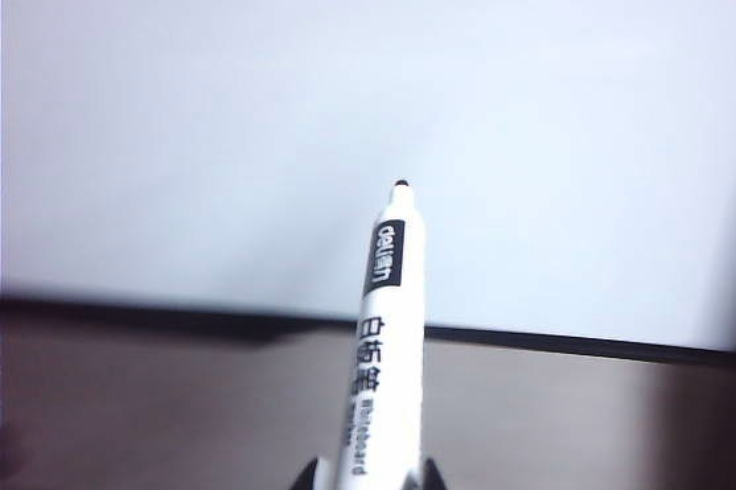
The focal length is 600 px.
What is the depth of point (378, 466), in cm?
10.0
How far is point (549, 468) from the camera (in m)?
0.468
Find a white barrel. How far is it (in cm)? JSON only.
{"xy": [377, 477], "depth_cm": 9.9}
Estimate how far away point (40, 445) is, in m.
0.445
